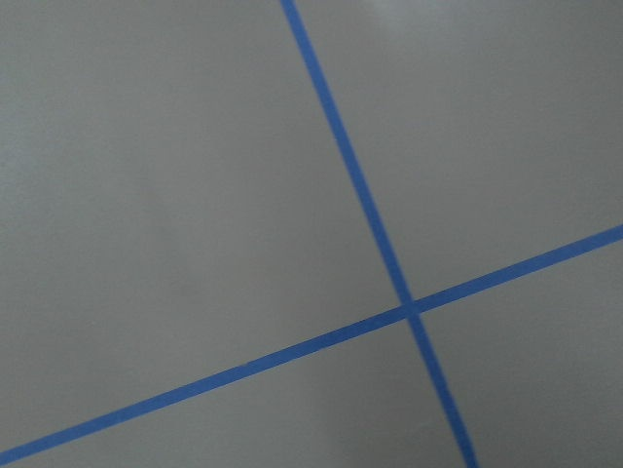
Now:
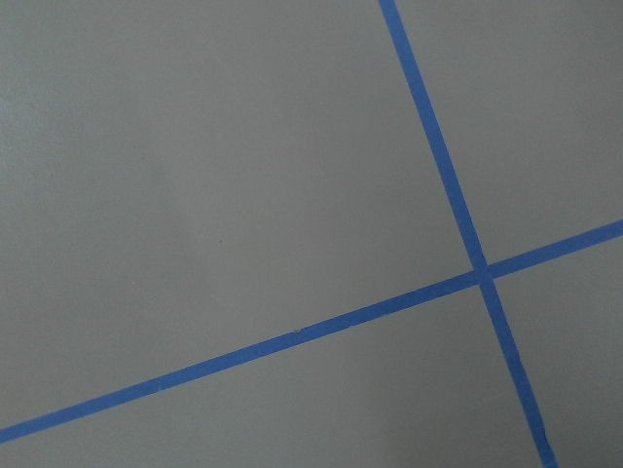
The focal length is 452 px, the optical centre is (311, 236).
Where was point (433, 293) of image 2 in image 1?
[366, 327]
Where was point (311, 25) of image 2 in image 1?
[251, 89]
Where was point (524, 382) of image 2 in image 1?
[451, 408]
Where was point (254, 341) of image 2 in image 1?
[205, 375]
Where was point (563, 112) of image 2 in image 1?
[476, 162]
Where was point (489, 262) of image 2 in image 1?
[414, 298]
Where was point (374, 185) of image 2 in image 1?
[310, 230]
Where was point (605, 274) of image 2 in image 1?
[521, 307]
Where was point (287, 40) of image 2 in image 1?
[231, 102]
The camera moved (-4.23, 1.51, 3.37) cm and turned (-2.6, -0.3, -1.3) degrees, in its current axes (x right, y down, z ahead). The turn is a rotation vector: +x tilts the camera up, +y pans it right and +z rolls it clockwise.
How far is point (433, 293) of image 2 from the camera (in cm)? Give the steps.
Match in image 1: (366, 327)
Lens distortion: small
Without the rotation = (366, 327) rotated by (2.6, 0.3, 1.3) degrees = (366, 307)
Disparity in x = 366 - 433 = -67 px
Pixels from centre = 366 - 311 = 55 px
Depth = (focal length * move right - pixels from centre * move ahead) / disparity = (452 * (-4.23) - 55 * 3.37) / (-67) = (-1911.96 - 185.35) / (-67) = -2097.31 / (-67) = 31.3 cm
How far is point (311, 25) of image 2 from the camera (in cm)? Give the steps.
Match in image 1: (251, 89)
Lens distortion: small
Without the rotation = (251, 89) rotated by (2.6, 0.3, 1.3) degrees = (256, 65)
Disparity in x = 256 - 311 = -55 px
Pixels from centre = 256 - 311 = -55 px
Depth = (focal length * move right - pixels from centre * move ahead) / disparity = (452 * (-4.23) - (-55) * 3.37) / (-55) = (-1911.96 - (-185.35)) / (-55) = -1726.61 / (-55) = 31.4 cm
